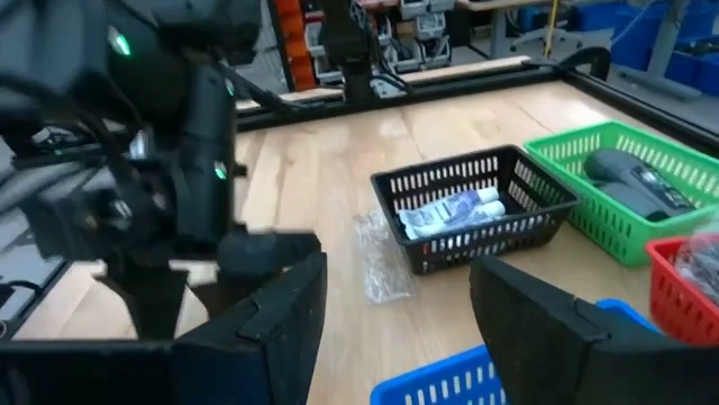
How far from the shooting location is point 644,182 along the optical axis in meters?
0.32

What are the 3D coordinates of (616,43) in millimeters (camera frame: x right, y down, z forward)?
(2114, -1317, 2977)

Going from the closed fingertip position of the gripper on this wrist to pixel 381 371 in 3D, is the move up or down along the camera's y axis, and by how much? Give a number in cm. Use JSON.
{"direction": "down", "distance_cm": 10.0}

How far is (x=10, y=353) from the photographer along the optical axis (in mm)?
34

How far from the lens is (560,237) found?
0.33 metres

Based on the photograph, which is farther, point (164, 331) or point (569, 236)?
point (569, 236)

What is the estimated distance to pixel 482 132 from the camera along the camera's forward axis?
0.53 meters

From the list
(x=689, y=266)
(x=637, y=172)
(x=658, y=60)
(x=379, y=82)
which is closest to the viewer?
(x=689, y=266)

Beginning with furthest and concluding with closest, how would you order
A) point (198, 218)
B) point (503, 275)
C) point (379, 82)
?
point (379, 82), point (198, 218), point (503, 275)

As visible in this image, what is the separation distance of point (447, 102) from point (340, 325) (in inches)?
18.88

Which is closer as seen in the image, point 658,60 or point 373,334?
point 373,334

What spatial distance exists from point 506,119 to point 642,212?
303 millimetres

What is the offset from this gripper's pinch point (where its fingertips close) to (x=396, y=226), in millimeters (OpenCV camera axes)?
(18, 2, 193)

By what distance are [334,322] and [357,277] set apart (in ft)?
0.17

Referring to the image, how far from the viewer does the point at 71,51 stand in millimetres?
151

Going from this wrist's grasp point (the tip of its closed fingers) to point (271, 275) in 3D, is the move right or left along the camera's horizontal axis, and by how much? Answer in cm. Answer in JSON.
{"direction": "left", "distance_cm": 5.5}

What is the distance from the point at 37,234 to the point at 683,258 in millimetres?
368

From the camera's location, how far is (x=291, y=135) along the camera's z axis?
618 millimetres

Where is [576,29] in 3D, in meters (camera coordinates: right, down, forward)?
(2.063, -1.648, 3.437)

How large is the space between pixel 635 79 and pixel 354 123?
3.19 meters

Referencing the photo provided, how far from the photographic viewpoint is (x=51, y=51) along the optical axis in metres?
0.15

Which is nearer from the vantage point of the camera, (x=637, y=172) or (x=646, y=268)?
(x=646, y=268)

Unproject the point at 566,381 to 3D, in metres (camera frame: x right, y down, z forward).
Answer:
(0.035, 0.031, 0.061)

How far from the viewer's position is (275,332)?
0.06m

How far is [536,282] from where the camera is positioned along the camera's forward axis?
0.08 m

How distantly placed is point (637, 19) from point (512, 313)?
11.861 ft

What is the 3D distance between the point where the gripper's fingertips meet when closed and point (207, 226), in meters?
0.12
